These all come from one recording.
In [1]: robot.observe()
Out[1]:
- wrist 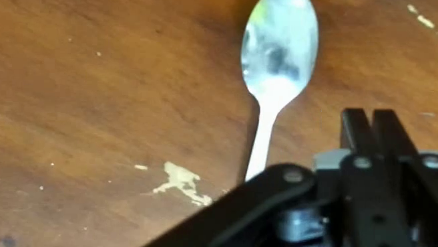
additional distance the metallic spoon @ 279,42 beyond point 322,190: 7.0 cm
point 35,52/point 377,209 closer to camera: Point 377,209
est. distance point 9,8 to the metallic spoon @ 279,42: 10.9 cm
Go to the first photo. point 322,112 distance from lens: 21.4 cm
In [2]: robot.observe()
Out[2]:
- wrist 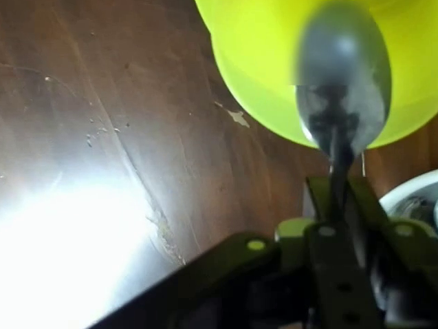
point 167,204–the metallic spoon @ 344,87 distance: 23.8 cm
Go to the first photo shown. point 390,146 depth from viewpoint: 14.1 cm
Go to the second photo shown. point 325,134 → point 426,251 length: 4.6 cm
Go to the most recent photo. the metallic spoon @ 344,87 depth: 14.1 cm
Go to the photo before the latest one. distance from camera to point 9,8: 20.6 cm
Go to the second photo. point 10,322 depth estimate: 57.1 cm
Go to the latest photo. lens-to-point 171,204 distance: 36.0 cm
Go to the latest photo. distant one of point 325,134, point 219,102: Point 219,102
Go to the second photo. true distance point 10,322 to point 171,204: 32.1 cm
